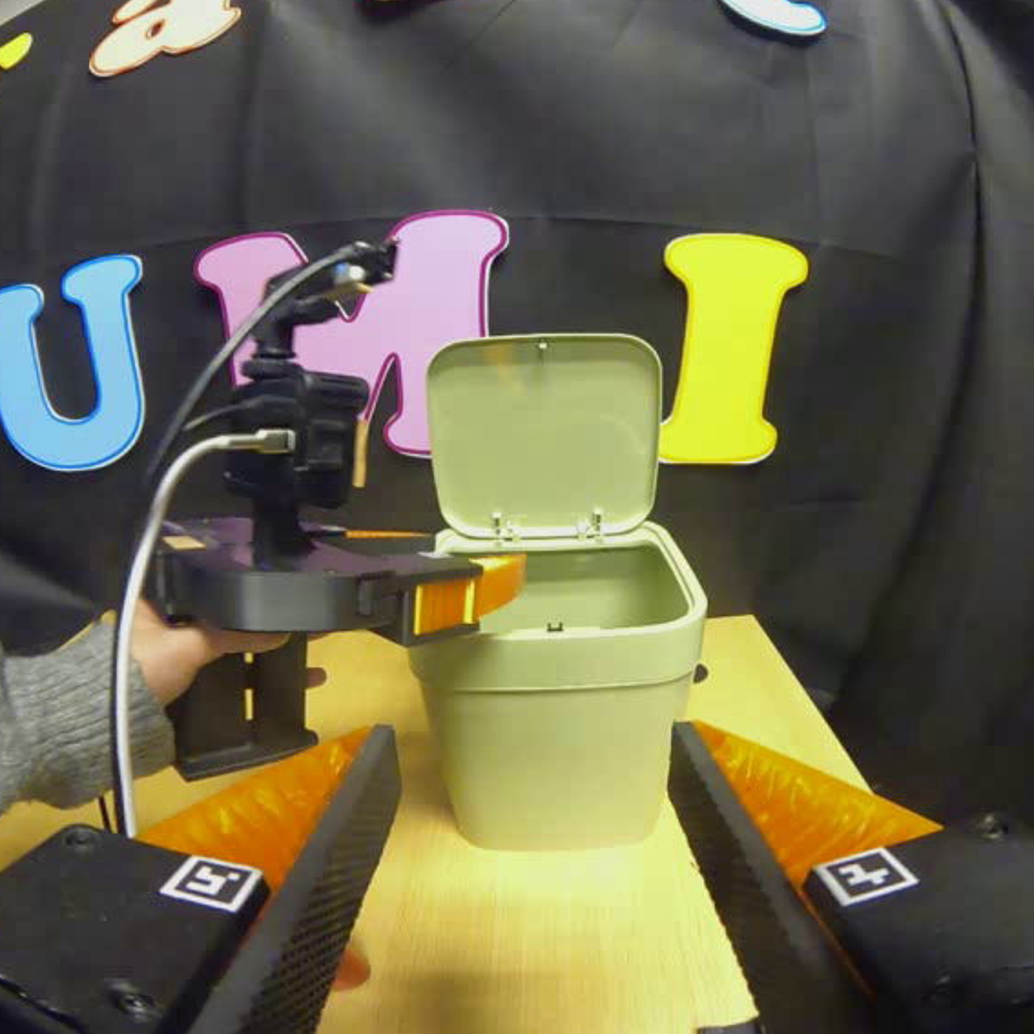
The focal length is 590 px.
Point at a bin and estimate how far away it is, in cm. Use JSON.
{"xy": [555, 693], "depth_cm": 34.1}
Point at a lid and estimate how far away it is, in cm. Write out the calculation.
Pixel: (548, 402)
Endpoints: (431, 439), (657, 432)
Size in the image = sqrt((657 - 431)^2 + (439 - 432)^2) = 226 px
True size ≈ 18.7 cm
Depth = focal length * true size / size in the image = 590 * 18.7 / 226 = 48.8 cm
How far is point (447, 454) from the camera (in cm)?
48.6
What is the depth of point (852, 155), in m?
0.505
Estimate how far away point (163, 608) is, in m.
0.199
